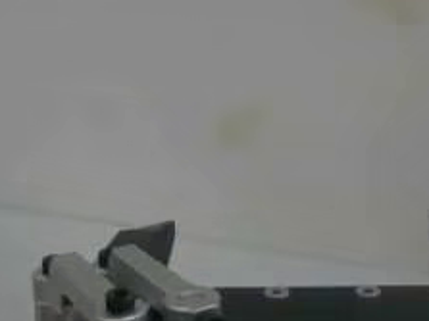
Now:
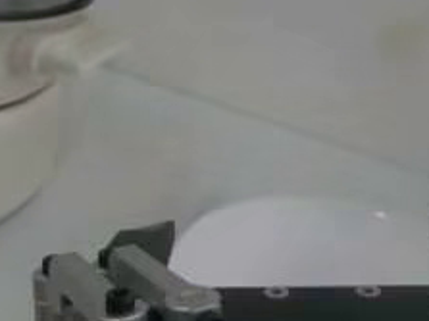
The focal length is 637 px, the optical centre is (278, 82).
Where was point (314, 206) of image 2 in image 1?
hidden
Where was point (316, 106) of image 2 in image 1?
[167, 202]
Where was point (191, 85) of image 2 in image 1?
[39, 200]
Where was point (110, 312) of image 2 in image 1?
on the gripper
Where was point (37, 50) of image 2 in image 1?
out of view
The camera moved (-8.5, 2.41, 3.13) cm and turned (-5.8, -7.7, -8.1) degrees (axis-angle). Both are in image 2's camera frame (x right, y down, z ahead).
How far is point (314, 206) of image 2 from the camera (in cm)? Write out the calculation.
In image 1: hidden, so can't triangulate
Depth ≈ 52.2 cm
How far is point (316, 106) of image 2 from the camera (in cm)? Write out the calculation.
In image 1: (167, 202)
Lens distortion: small
Corrected for the turn = (167, 202) rotated by (5.8, 7.7, 8.1) degrees = (244, 125)
Shift in x = 244 - 316 = -72 px
Pixels from centre = 244 - 278 = -34 px
Depth = (focal length * move right - pixels from centre * move ahead) / shift = (637 * (-8.5) - (-34) * 3.13) / (-72) = (-5414.5 - (-106.42)) / (-72) = -5308.08 / (-72) = 73.7 cm
